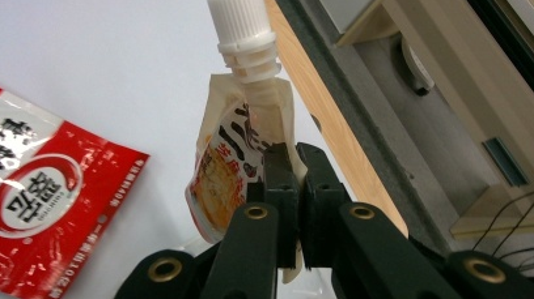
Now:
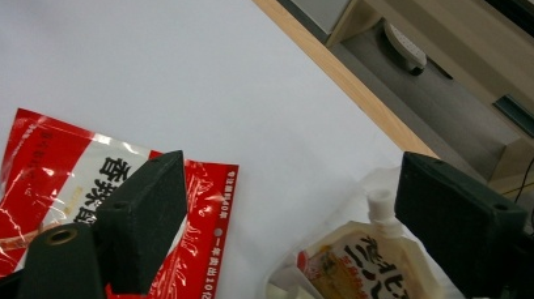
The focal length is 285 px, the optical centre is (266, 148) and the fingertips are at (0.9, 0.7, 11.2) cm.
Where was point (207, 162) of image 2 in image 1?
[119, 144]
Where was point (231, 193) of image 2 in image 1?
[131, 182]
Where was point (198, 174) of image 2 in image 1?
[103, 153]
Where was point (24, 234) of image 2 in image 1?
out of view
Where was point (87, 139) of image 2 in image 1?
out of view
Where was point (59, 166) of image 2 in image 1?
out of view
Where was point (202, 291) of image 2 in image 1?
[61, 275]
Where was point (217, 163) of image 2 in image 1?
[129, 148]
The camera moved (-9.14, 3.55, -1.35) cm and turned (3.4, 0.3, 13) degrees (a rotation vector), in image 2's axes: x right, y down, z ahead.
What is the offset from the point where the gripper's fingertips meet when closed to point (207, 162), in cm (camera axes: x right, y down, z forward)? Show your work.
In image 1: (119, 144)
Lens distortion: small
Without the rotation = (119, 144) rotated by (-3.4, -0.3, -13) degrees = (121, 194)
Shift in x = 121 − 207 = -86 px
Pixels from centre = 121 − 266 = -145 px
Depth = (focal length × move right − pixels from centre × move ahead) / shift = (285 × (-9.14) − (-145) × (-1.35)) / (-86) = (-2604.9 − 195.75) / (-86) = -2800.65 / (-86) = 32.6 cm
Right of the camera = (x − centre x) × depth / focal length = (207 − 266) × 32.6 / 285 = -6.7 cm
Down from the camera = (y − centre y) × depth / focal length = (162 − 148) × 32.6 / 285 = 1.6 cm
Offset = (right, down, depth) − fingertips = (-6.7, 1.6, 32.6) − (0.9, 0.7, 11.2) = (-7.6, 0.9, 21.4) cm
If I closed now, would that point be between the fingertips? no
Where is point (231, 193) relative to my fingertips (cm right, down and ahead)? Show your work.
In image 1: (131, 182)
Lens distortion: small
Without the rotation = (131, 182) rotated by (-3.4, -0.3, -13) degrees = (141, 229)
Shift in x = 141 − 231 = -90 px
Pixels from centre = 141 − 266 = -125 px
Depth = (focal length × move right − pixels from centre × move ahead) / shift = (285 × (-9.14) − (-125) × (-1.35)) / (-90) = (-2604.9 − 168.75) / (-90) = -2773.65 / (-90) = 30.8 cm
Right of the camera = (x − centre x) × depth / focal length = (231 − 266) × 30.8 / 285 = -3.8 cm
Down from the camera = (y − centre y) × depth / focal length = (193 − 148) × 30.8 / 285 = 4.9 cm
Offset = (right, down, depth) − fingertips = (-3.8, 4.9, 30.8) − (0.9, 0.7, 11.2) = (-4.7, 4.2, 19.6) cm
If I closed now, would that point be between the fingertips? no
